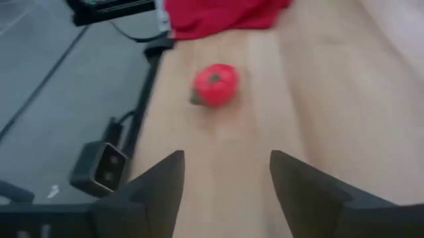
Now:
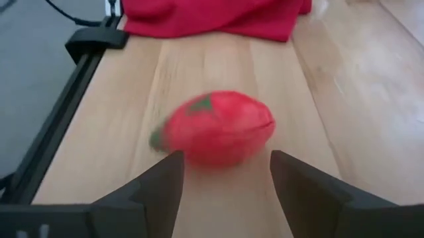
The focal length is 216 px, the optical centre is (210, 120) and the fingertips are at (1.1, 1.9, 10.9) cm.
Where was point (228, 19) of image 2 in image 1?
[233, 20]
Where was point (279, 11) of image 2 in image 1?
[265, 9]
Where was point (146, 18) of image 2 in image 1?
[185, 29]
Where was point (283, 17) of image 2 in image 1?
[267, 12]
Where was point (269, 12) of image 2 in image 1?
[260, 10]
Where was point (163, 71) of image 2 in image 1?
[198, 58]
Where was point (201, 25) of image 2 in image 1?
[217, 27]
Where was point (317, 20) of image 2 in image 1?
[296, 10]
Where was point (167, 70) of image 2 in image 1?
[200, 57]
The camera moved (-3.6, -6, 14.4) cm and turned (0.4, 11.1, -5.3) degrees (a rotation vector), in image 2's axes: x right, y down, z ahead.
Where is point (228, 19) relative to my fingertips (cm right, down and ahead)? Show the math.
Match in image 1: (233, 20)
Lens distortion: small
With the camera's turn undone = (233, 20) rotated by (-0.4, -11.1, 5.3) degrees = (200, 23)
Disparity in x = 200 - 228 = -28 px
Pixels from centre = 200 - 210 = -10 px
Depth = (focal length * move right - pixels from centre * move ahead) / disparity = (216 * (-3.6) - (-10) * 14.4) / (-28) = (-777.6 - (-144)) / (-28) = -633.6 / (-28) = 22.6 cm
Right of the camera = (x - centre x) * depth / focal length = (228 - 210) * 22.6 / 216 = 1.9 cm
Down from the camera = (y - centre y) * depth / focal length = (19 - 120) * 22.6 / 216 = -10.6 cm
From the fingertips = (right, down, depth) - fingertips = (1.9, -10.6, 22.6) - (1.1, 1.9, 10.9) = (0.8, -12.5, 11.7) cm
Would closing now pinch that exact spot? no
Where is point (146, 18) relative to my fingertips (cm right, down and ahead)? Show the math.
Match in image 1: (185, 29)
Lens distortion: small
With the camera's turn undone = (185, 29) rotated by (-0.4, -11.1, 5.3) degrees = (150, 23)
Disparity in y = 23 - 18 = 5 px, too small to triangulate
Depth by eye ≈ 23.9 cm
Right of the camera = (x - centre x) * depth / focal length = (146 - 210) * 23.9 / 216 = -7.1 cm
Down from the camera = (y - centre y) * depth / focal length = (18 - 120) * 23.9 / 216 = -11.3 cm
From the fingertips = (right, down, depth) - fingertips = (-7.1, -11.3, 23.9) - (1.1, 1.9, 10.9) = (-8.2, -13.2, 13.0) cm
Would closing now pinch that exact spot? no
